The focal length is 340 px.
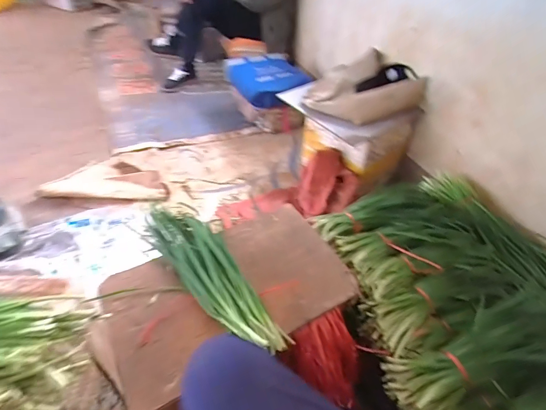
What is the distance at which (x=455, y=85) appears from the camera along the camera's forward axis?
1129 millimetres

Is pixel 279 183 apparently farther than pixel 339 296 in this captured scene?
Yes

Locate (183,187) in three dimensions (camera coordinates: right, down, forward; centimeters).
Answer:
(-39.5, -7.8, 147.4)

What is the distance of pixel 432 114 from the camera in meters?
1.273

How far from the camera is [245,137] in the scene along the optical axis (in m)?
1.758

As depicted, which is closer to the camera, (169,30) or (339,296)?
(339,296)

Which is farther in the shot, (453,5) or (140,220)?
(140,220)

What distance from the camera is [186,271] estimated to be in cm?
70.4

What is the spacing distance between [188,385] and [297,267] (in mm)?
377

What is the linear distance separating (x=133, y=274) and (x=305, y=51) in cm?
162.5

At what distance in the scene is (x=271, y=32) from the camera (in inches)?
77.43

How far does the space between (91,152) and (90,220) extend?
0.499 meters

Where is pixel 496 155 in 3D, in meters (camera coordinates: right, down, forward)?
(0.711, -0.158, 1.071)

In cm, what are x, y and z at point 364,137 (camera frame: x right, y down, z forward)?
(34.1, -25.1, 124.7)

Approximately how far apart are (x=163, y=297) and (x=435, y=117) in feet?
3.732

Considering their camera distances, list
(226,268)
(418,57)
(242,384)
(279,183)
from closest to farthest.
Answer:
(242,384) < (226,268) < (418,57) < (279,183)

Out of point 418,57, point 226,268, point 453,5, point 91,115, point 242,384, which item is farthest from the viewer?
point 91,115

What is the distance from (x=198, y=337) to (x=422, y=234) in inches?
25.11

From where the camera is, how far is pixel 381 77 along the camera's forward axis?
1.344 meters

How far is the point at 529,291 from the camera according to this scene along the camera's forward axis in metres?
0.810

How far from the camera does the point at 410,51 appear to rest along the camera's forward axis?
1.289 m

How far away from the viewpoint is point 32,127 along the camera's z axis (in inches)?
69.04

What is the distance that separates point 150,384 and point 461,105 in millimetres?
1192
